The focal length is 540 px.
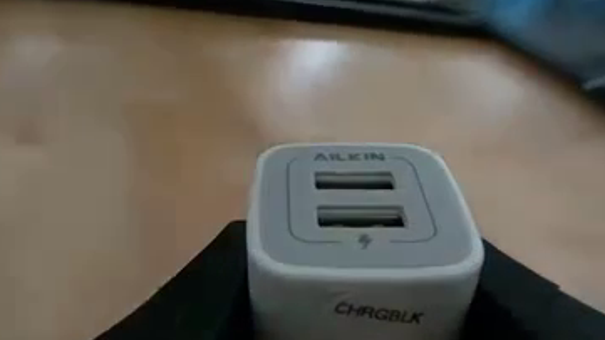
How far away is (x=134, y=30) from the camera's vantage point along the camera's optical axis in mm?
462

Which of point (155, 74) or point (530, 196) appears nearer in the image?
point (530, 196)

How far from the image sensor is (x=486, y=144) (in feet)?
1.352

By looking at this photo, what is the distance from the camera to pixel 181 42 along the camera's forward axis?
0.461 m

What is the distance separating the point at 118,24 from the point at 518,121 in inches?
14.07

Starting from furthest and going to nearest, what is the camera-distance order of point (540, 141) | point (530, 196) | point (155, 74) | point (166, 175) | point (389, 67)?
1. point (389, 67)
2. point (540, 141)
3. point (155, 74)
4. point (530, 196)
5. point (166, 175)

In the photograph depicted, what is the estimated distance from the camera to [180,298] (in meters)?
0.072

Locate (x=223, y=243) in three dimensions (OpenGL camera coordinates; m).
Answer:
(-0.014, -0.013, -0.093)

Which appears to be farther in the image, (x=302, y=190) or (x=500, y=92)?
(x=500, y=92)

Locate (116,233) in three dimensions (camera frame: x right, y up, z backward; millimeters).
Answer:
(-85, -29, -245)

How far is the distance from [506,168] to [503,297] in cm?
33.4

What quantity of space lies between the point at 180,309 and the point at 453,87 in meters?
0.473

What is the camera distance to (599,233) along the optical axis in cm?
33.5

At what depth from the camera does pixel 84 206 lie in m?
0.256

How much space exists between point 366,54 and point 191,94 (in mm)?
218

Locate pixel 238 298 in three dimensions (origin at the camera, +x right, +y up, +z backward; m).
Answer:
(-0.009, -0.018, -0.074)

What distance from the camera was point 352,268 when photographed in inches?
2.85

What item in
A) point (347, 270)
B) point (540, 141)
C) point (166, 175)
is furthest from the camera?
point (540, 141)

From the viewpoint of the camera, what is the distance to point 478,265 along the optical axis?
75 mm

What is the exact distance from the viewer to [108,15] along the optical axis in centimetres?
48.0

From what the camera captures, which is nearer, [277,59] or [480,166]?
[480,166]

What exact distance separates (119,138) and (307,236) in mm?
262
